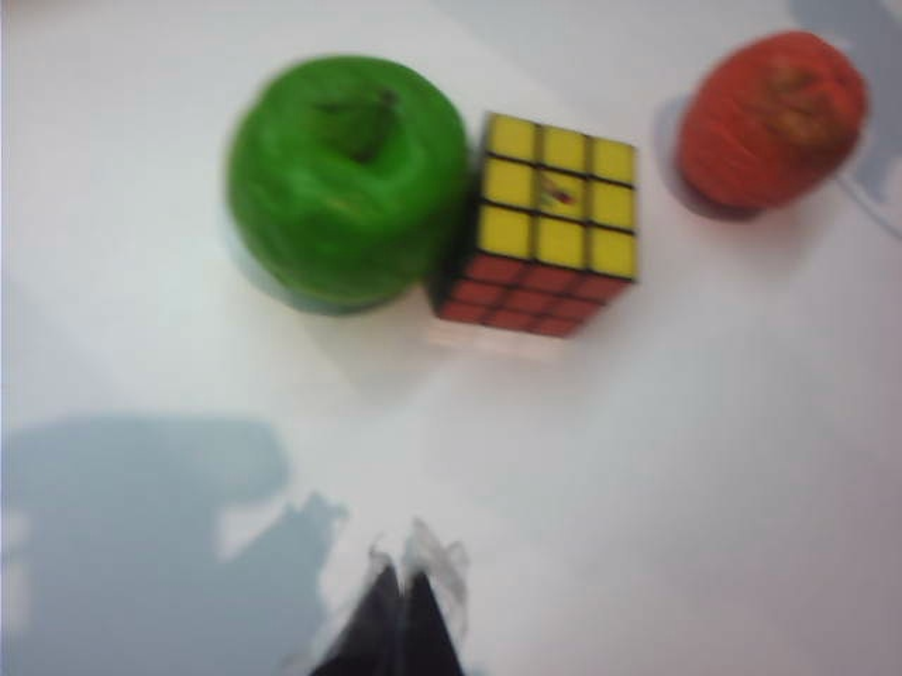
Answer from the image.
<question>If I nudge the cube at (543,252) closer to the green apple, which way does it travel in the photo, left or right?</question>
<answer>left</answer>
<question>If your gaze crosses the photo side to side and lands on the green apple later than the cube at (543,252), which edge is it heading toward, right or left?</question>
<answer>left</answer>
